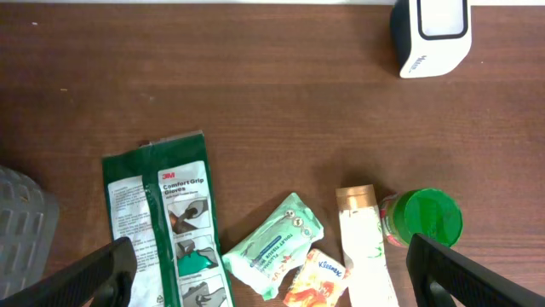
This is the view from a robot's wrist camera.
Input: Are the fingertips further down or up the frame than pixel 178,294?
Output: up
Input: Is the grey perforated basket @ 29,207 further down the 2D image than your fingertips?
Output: no
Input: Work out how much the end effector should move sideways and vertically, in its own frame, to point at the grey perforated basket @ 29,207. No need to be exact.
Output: left by 10 inches and down by 4 inches
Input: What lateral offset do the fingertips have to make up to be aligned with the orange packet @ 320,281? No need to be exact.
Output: right by 2 inches
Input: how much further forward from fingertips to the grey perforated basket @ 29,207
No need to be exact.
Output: about 7 inches
